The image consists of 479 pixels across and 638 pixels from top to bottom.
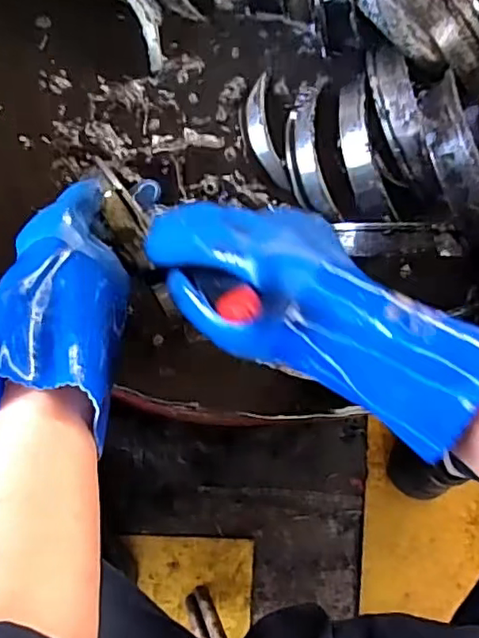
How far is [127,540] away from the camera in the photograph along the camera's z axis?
818 millimetres

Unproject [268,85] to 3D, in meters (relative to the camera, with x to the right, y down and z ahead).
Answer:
(0.027, -0.218, 0.602)

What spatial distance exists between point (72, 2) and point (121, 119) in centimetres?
11.6

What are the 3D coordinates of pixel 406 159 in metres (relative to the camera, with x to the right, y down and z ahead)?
(0.153, -0.145, 0.588)

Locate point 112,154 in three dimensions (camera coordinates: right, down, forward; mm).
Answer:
(-118, -151, 576)

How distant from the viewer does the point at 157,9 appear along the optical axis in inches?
23.17

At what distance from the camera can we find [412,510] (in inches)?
34.55

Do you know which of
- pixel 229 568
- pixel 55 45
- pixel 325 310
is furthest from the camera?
pixel 229 568

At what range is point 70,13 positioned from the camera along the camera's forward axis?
0.58 meters

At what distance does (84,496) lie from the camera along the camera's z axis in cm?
34.5

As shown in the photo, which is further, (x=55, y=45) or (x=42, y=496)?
(x=55, y=45)

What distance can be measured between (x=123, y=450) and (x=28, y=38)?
497 mm

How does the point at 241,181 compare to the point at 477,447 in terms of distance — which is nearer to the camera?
the point at 477,447

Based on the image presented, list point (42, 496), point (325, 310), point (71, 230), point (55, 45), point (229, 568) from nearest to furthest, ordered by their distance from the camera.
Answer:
point (42, 496) → point (325, 310) → point (71, 230) → point (55, 45) → point (229, 568)

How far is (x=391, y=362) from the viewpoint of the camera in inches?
13.73

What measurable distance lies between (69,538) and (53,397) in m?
0.09

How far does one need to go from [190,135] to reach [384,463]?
545 millimetres

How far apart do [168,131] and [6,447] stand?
353mm

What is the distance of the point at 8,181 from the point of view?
55.9 cm

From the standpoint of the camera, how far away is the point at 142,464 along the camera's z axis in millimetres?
811

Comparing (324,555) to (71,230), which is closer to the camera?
(71,230)

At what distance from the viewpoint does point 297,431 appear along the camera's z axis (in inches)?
34.30

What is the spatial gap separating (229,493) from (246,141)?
48.4 cm
